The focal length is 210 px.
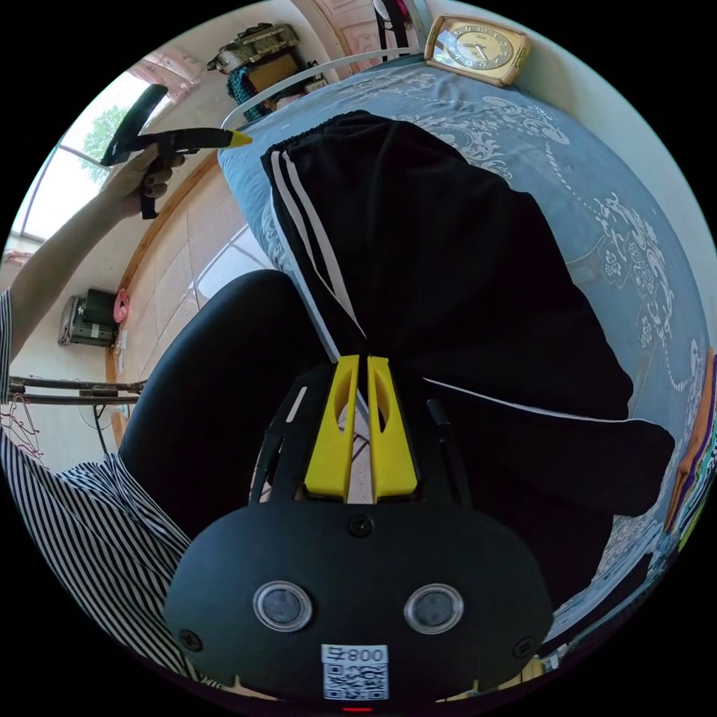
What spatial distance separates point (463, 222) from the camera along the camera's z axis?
16.5 centimetres

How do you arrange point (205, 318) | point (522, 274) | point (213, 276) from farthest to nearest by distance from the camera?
point (213, 276), point (205, 318), point (522, 274)

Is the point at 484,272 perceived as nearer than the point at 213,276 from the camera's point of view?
Yes

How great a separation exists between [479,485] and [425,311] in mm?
190

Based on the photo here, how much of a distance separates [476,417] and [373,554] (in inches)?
7.28

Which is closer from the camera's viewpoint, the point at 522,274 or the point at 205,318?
the point at 522,274

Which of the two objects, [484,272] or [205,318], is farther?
[205,318]

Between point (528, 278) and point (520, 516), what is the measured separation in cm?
25.8

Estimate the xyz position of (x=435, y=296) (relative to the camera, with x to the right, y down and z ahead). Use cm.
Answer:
(7.1, -6.7, 19.2)

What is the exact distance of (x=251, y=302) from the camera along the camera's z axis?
235 millimetres

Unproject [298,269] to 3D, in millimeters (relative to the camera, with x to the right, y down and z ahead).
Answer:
(-76, -115, 229)

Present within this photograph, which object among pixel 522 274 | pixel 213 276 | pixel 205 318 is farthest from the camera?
pixel 213 276

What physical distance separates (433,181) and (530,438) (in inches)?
11.44

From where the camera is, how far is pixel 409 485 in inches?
2.39

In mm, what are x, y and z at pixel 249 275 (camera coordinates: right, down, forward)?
(-152, -121, 246)

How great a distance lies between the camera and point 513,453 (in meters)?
0.172

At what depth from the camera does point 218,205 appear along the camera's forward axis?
1.309 metres

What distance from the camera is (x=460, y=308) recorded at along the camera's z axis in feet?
0.599

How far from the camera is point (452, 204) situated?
0.543 ft

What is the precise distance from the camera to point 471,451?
18.6 centimetres

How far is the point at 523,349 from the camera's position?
16.5 centimetres

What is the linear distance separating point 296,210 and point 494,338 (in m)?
0.278

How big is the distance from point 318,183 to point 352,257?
138mm
